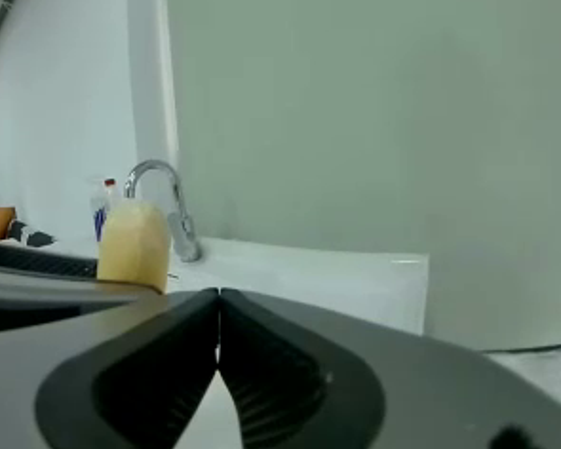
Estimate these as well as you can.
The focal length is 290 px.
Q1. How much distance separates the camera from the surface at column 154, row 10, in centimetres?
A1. 76.4

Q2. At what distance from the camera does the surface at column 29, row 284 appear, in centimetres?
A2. 7.0

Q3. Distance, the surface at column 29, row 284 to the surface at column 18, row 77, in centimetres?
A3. 235.3

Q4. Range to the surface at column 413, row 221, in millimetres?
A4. 697

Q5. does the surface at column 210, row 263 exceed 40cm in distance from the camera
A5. yes

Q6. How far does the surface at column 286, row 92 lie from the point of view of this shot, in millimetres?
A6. 722

